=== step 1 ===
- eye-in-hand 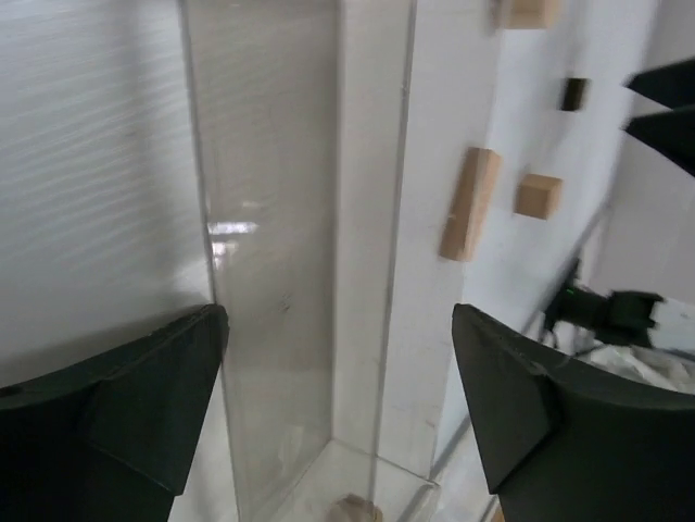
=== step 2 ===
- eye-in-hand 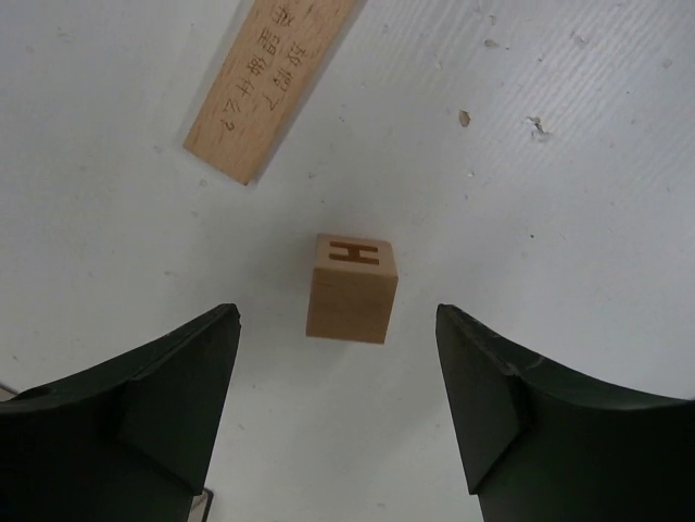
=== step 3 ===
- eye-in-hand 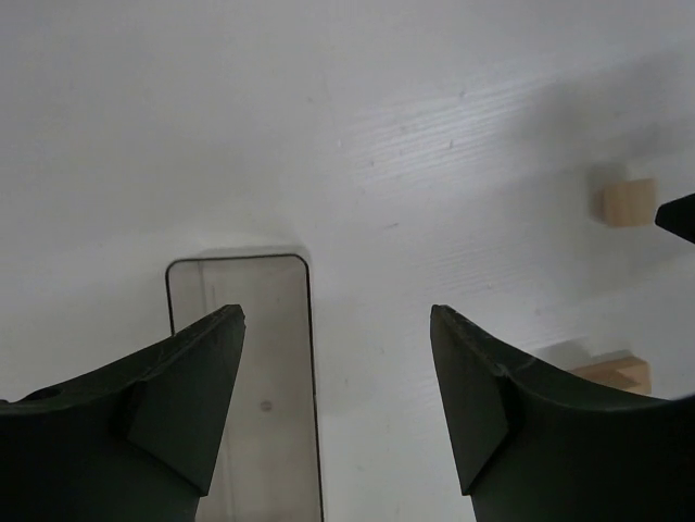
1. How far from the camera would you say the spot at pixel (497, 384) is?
8.0 cm
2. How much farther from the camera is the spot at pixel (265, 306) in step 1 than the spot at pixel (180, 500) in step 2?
6.8 cm
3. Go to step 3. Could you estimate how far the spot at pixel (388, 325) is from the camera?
30.1 cm
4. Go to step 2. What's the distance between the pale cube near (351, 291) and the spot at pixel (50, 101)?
12.3 cm
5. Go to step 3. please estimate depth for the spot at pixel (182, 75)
27.1 cm
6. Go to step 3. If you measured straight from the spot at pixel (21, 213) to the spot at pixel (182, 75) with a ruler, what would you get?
14.1 cm
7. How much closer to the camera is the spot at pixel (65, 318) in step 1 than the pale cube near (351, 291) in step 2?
3.6 cm
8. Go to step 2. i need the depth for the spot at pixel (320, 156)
15.6 cm
